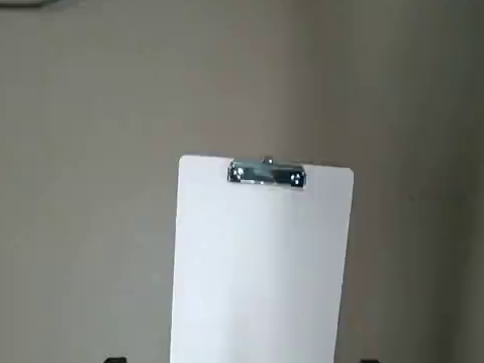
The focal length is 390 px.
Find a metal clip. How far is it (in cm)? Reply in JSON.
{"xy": [268, 172], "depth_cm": 49.2}
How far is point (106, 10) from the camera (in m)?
0.464
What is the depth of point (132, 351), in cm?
52.6
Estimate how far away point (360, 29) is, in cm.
47.6
